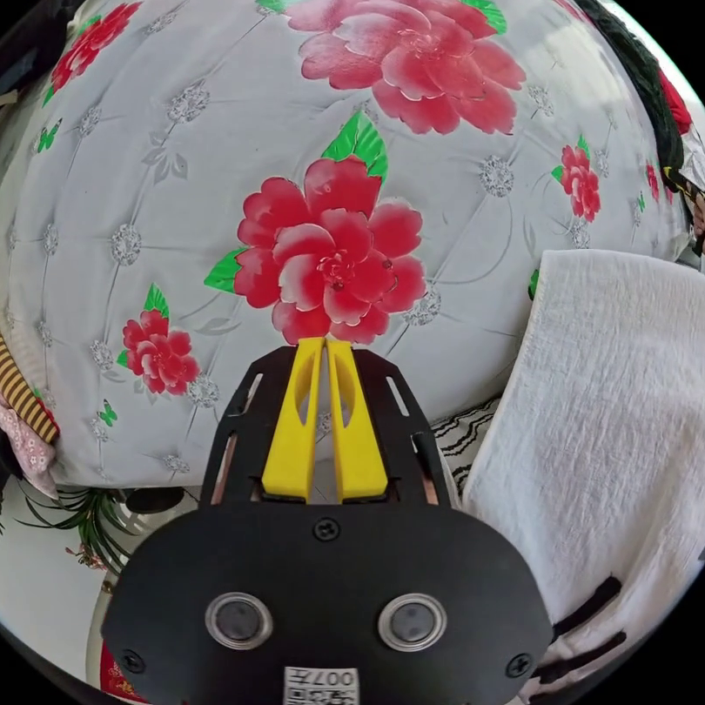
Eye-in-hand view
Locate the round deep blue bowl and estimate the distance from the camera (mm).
I don't see the round deep blue bowl anywhere in the frame.
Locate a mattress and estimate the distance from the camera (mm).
(171, 175), 130 millimetres
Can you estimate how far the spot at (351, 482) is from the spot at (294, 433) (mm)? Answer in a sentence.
Measured in 3D, the distance from the spot at (294, 433) to the spot at (351, 482) is 24 millimetres.
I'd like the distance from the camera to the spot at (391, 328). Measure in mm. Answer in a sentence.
The camera sees the spot at (391, 328) at a depth of 207 millimetres.
